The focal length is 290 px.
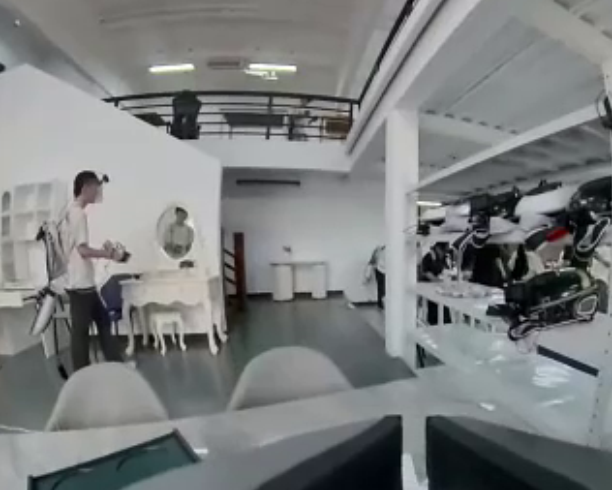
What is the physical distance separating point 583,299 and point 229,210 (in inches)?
241.10

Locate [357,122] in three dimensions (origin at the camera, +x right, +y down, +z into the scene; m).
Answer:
(0.642, -1.724, 3.987)

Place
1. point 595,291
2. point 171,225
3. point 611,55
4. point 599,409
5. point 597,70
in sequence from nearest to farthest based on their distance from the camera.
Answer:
point 599,409, point 595,291, point 611,55, point 597,70, point 171,225

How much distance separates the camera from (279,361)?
88.7 centimetres

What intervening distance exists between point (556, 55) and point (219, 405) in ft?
12.69

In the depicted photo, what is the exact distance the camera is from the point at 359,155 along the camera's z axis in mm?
4428

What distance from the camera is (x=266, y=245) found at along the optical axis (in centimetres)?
629.7

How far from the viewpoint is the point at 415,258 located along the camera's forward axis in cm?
265.3

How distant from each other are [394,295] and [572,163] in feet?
6.25

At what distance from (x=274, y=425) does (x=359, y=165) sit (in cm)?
480.9

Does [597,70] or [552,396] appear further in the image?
[597,70]

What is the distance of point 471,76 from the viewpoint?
7.434 ft

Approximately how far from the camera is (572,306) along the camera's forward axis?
931mm

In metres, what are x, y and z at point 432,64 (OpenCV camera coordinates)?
(0.827, -1.357, 1.847)

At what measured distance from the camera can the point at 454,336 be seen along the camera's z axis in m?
2.27

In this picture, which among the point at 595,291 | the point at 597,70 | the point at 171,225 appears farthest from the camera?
the point at 171,225

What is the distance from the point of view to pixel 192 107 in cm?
550.8

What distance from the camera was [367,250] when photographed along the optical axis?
6.28m

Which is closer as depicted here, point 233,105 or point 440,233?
point 440,233

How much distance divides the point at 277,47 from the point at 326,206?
4.70 meters

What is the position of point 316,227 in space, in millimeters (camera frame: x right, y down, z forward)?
(213, -365, 6252)

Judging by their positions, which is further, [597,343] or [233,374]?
[233,374]

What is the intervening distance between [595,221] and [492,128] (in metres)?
3.27
